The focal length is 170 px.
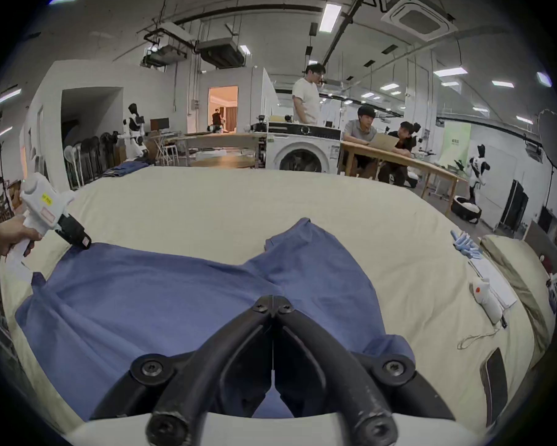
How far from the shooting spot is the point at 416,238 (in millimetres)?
394

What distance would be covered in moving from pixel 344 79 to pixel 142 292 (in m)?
10.007

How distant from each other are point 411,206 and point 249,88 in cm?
632.7

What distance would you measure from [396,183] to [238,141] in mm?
1954

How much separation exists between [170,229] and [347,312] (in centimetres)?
37.8

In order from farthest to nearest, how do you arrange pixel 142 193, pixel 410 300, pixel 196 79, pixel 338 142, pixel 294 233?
pixel 196 79
pixel 338 142
pixel 142 193
pixel 294 233
pixel 410 300

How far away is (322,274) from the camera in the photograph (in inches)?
10.79

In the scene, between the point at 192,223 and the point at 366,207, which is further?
the point at 366,207

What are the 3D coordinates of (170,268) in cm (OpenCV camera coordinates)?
(-17.6, 7.6, 24.3)

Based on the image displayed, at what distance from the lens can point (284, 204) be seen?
1.658 ft

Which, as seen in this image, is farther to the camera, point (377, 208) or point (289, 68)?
point (289, 68)

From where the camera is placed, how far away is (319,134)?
3.973 ft

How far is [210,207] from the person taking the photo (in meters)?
0.452

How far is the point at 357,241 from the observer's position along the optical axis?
36.6 cm

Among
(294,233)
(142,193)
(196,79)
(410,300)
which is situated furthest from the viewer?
(196,79)

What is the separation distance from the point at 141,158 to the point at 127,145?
1512 mm

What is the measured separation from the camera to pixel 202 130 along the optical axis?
17.812 ft

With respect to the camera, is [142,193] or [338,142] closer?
[142,193]

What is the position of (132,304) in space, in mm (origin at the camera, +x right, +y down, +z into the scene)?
(-208, 119, 173)

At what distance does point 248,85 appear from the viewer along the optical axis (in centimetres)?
470.6

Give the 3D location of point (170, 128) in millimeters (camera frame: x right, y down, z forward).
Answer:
(-3669, -3224, 4652)

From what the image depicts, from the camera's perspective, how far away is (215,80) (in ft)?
14.801

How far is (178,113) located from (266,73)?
3.470m
